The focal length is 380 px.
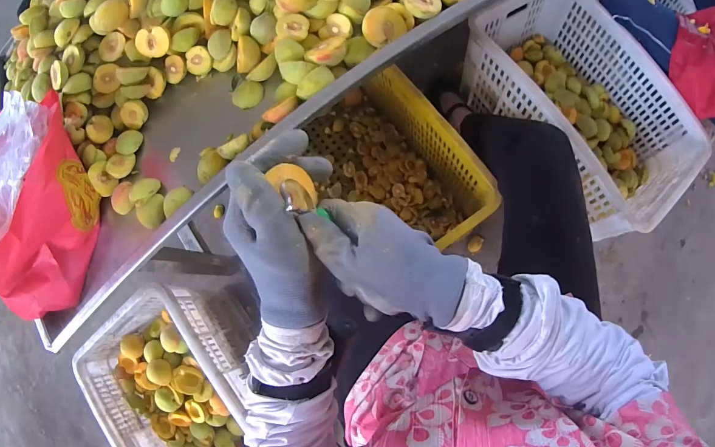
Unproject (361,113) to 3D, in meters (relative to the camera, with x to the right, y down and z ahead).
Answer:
(0.014, -0.285, 0.945)

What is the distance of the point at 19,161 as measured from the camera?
314mm

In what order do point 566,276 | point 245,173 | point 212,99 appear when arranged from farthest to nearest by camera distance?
1. point 212,99
2. point 566,276
3. point 245,173

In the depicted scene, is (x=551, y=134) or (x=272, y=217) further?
(x=551, y=134)

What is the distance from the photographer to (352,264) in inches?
10.12

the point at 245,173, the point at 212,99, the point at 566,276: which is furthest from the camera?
the point at 212,99

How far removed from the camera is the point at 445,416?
0.295 meters

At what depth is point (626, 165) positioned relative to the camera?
0.775m

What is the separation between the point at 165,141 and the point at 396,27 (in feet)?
1.386

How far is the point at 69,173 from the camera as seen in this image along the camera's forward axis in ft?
1.506

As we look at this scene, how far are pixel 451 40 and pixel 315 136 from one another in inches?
18.72

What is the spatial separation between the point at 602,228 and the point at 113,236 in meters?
0.955

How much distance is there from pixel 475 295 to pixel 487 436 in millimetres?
117

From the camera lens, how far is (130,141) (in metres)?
0.552

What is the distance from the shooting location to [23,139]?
0.330 meters

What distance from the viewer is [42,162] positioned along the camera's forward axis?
14.38 inches

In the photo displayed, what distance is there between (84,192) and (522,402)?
65.0 cm

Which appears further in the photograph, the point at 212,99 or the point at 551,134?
the point at 212,99

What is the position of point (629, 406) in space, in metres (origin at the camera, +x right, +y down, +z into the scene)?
(0.208, 0.130, 0.199)

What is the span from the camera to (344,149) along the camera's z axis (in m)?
0.933

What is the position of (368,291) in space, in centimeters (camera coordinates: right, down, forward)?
(0.8, 4.8, 26.2)

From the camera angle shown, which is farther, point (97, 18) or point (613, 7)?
point (613, 7)

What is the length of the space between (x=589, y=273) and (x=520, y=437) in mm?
292
